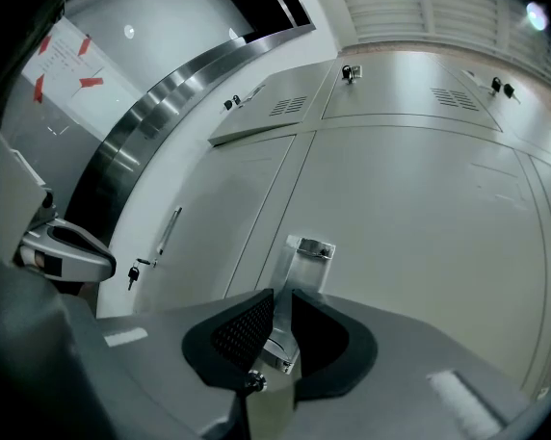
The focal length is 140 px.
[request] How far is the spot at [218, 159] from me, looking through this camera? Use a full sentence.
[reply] The distance from the camera to the spot at [218, 159] is 279 mm.
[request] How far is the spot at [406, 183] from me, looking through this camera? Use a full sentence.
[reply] The distance from the camera to the spot at [406, 183] is 88 mm.
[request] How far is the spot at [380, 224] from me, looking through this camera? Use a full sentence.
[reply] The distance from the camera to the spot at [380, 224] is 89 mm.
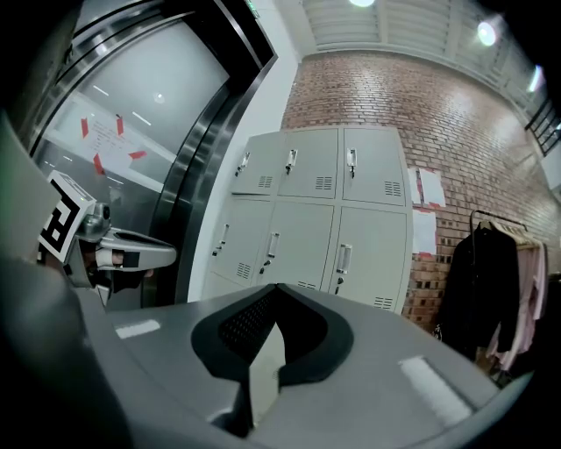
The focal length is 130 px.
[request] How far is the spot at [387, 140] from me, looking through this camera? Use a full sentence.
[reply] The distance from the camera to the spot at [387, 140] is 475 mm.
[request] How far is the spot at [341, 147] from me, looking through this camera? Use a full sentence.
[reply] The distance from the camera to the spot at [341, 147] is 556 mm.
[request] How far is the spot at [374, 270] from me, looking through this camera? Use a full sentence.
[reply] The distance from the camera to the spot at [374, 270] is 392 mm.
